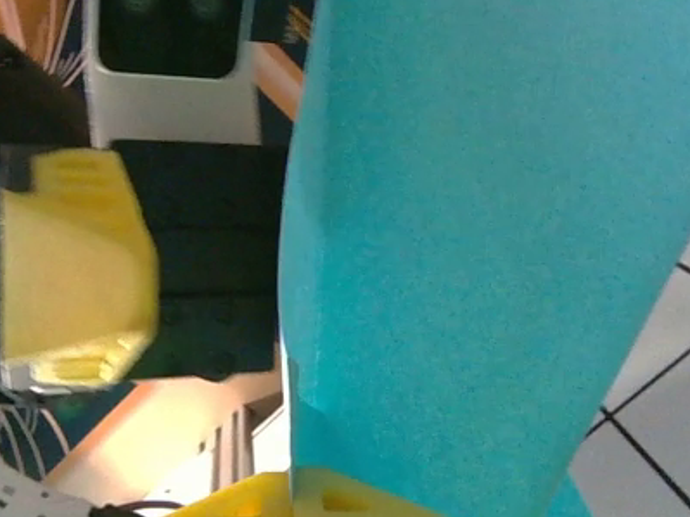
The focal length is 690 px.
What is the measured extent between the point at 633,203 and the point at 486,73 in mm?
28

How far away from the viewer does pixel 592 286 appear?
103mm

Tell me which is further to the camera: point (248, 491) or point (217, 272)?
point (217, 272)

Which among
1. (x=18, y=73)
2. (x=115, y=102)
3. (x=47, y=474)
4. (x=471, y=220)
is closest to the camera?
(x=471, y=220)

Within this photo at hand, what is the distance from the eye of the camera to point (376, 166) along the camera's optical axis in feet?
0.312

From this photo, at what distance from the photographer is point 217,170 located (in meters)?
0.195

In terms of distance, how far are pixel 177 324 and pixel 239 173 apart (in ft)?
0.154

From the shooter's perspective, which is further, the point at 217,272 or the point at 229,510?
the point at 217,272

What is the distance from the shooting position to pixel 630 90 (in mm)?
94

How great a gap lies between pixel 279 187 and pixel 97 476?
746mm

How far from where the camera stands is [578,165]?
0.097m

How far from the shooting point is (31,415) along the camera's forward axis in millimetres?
781

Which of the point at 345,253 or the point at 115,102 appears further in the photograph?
the point at 115,102

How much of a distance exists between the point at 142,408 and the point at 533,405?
76.4 cm

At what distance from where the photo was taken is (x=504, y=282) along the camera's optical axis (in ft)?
0.334

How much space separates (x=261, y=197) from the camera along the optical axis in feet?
0.658

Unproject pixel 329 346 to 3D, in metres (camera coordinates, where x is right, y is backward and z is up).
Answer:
(-0.003, -0.102, -0.013)

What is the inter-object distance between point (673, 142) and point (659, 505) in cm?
32.7

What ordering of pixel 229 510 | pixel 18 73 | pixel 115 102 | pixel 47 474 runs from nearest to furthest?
pixel 229 510 → pixel 115 102 → pixel 18 73 → pixel 47 474

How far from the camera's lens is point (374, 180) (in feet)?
0.314

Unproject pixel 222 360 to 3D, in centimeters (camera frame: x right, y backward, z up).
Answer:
(-3.6, -19.7, -3.0)

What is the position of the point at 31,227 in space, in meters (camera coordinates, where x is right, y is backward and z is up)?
(-0.057, -0.120, 0.006)
